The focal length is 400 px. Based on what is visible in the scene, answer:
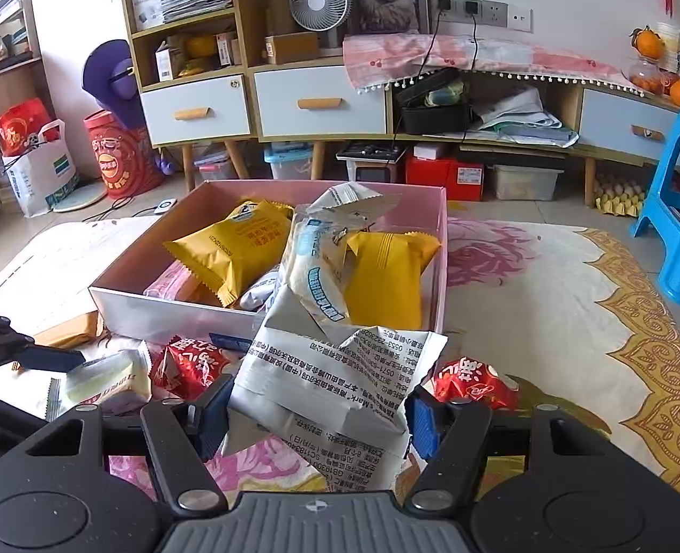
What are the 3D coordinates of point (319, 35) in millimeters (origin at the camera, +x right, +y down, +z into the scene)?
(-53, -722, 1038)

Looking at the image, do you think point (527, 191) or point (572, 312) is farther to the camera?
point (527, 191)

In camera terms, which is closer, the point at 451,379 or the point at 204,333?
the point at 451,379

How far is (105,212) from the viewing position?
1274 millimetres

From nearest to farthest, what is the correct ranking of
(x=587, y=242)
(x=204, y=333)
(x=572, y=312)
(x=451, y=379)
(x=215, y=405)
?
1. (x=215, y=405)
2. (x=451, y=379)
3. (x=204, y=333)
4. (x=572, y=312)
5. (x=587, y=242)

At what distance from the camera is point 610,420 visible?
0.630 feet

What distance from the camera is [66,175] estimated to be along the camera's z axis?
1432mm

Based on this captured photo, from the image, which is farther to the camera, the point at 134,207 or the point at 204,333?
the point at 134,207

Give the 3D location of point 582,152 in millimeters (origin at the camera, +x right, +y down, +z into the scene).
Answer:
(690, -354, 941)

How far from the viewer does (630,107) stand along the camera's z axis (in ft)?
2.711

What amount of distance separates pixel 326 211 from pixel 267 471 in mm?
189

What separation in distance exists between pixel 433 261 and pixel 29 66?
2.060 metres

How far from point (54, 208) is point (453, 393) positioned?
179.5 cm

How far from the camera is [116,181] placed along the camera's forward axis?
131.8 cm

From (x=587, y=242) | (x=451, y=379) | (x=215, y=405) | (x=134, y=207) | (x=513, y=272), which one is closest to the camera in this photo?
(x=215, y=405)

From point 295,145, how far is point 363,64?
1.193 ft

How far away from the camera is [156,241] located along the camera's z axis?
1.097 ft

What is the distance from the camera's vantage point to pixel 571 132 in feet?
3.007

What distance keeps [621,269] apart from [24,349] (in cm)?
49.9

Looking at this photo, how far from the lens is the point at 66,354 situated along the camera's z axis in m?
0.232

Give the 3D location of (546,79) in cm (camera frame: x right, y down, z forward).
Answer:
(56.1, -52.9, 87.3)

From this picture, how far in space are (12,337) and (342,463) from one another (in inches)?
9.38

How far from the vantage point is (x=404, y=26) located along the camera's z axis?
1.070 m
